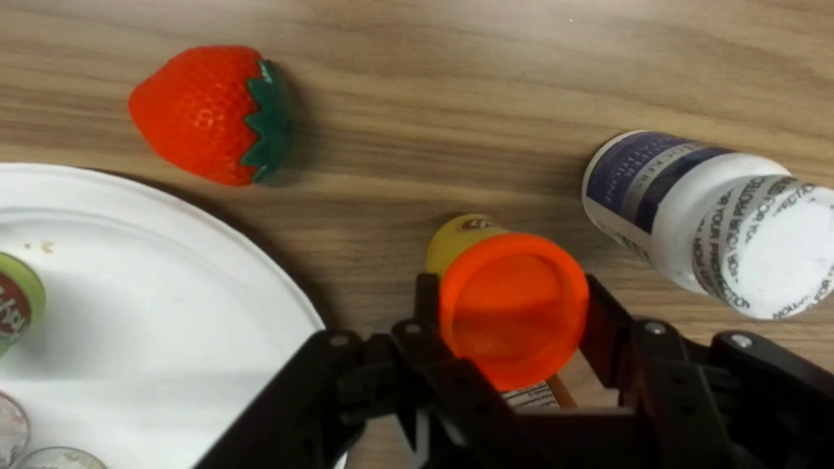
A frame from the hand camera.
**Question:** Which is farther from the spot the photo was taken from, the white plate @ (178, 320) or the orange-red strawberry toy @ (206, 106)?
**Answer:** the white plate

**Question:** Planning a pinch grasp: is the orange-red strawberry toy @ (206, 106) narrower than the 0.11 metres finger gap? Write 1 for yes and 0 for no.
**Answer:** 1

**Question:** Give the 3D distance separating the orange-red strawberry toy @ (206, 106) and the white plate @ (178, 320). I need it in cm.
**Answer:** 10.8 centimetres

